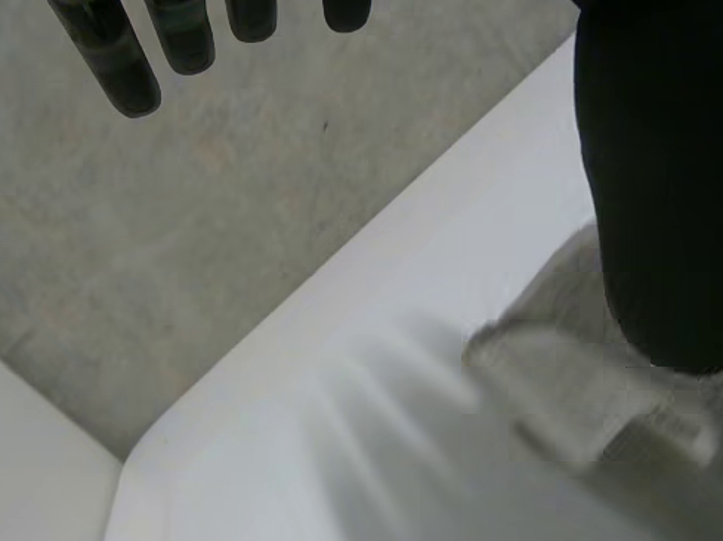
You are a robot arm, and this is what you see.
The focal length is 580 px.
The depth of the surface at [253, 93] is 21.1 in.
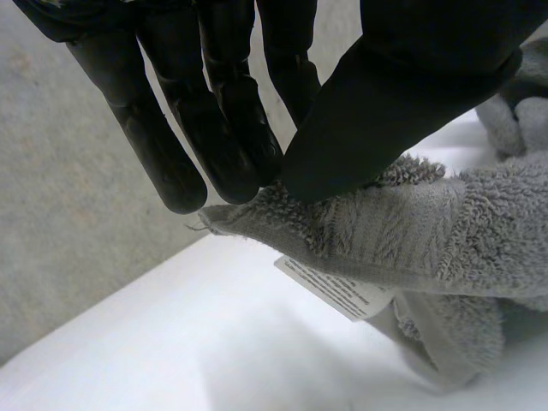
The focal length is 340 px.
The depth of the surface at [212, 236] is 26.1 in.
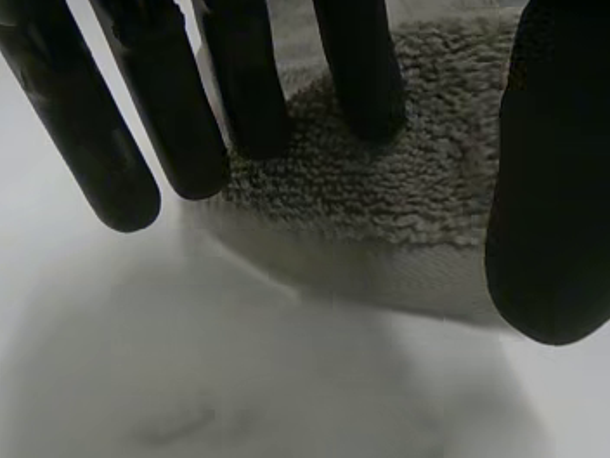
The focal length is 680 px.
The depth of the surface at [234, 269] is 7.4 in.
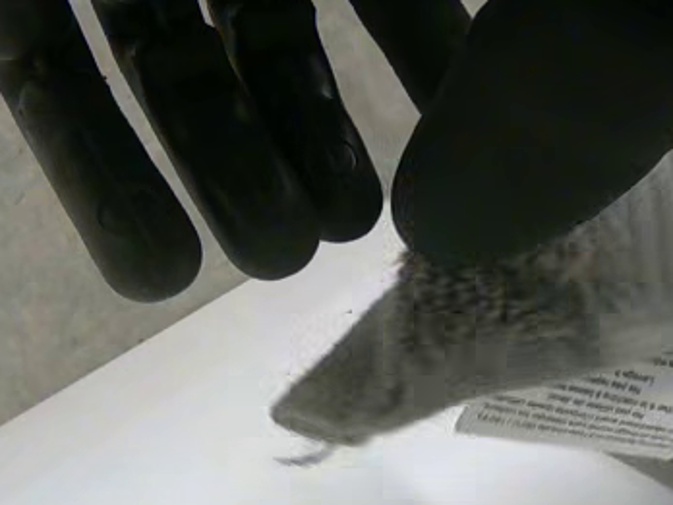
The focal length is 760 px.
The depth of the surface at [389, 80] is 27.5 in.
